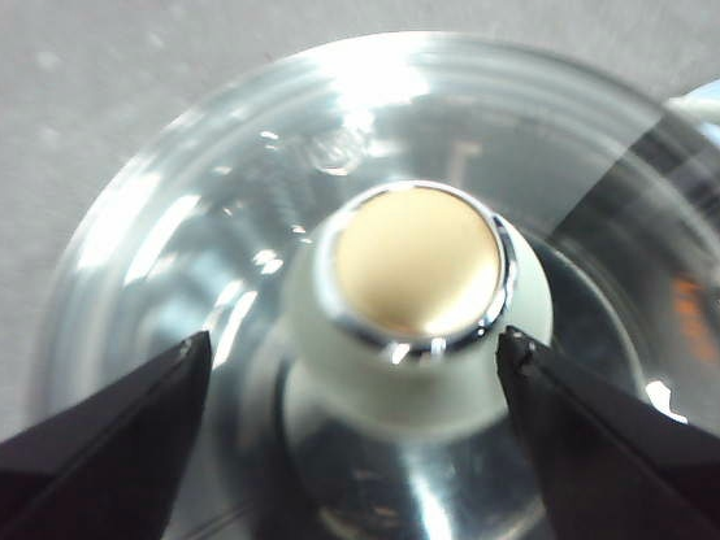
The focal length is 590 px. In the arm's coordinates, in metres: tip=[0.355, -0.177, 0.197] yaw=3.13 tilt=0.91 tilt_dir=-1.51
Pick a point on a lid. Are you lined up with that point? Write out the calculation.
Lid: at (637, 216)
Going straight down, the gripper lands at: (356, 348)
Offset right in the picture: about 0.102 m
Offset up in the picture: about 0.077 m
Picture right, in the arm's axes = (cos(yaw), sin(yaw)) = (cos(3.13), sin(3.13)) = (-1.000, 0.012)
Picture up, in the arm's axes = (-sin(yaw), cos(yaw)) = (-0.012, -1.000)
Move = offset right * picture right + offset up * picture up = 0.102 * (-1.000, 0.012) + 0.077 * (-0.012, -1.000) = (-0.103, -0.076) m
Goal = tip + move = (0.355, -0.177) + (-0.103, -0.076) = (0.252, -0.253) m
Length of the move = sqrt((-0.103)^2 + (-0.076)^2) = 0.128 m
Lined up (within 0.02 m)? 0.128 >= 0.02, so no
